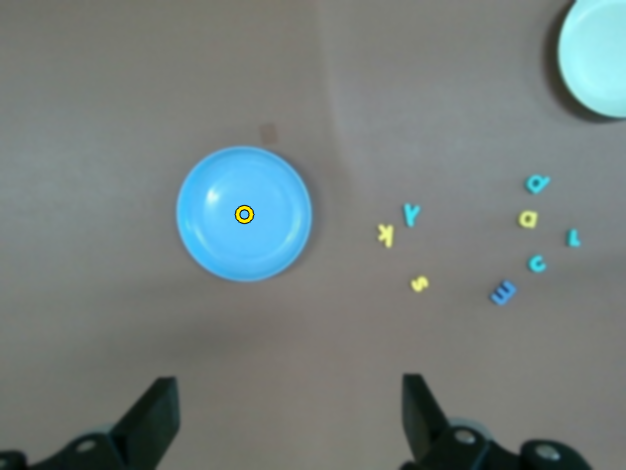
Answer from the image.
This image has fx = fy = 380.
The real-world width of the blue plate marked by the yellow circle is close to 19.9 cm.
